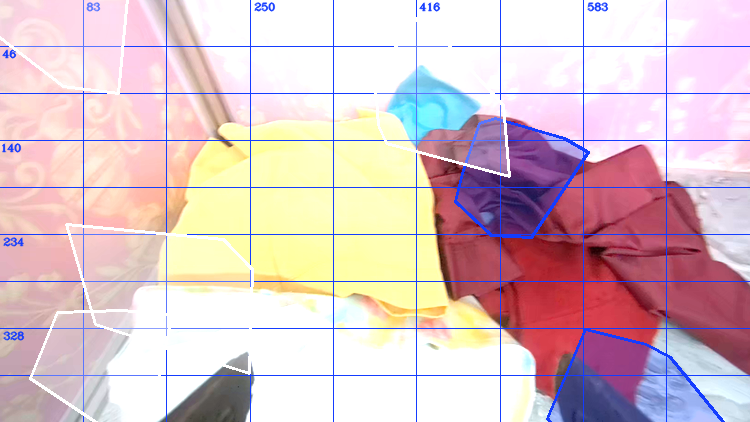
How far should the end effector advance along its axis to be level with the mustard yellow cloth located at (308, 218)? 8.8 inches
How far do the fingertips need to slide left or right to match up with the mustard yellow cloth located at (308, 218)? 3.8 inches left
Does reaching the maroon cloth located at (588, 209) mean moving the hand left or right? Right
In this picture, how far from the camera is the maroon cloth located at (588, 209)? 12.8 inches
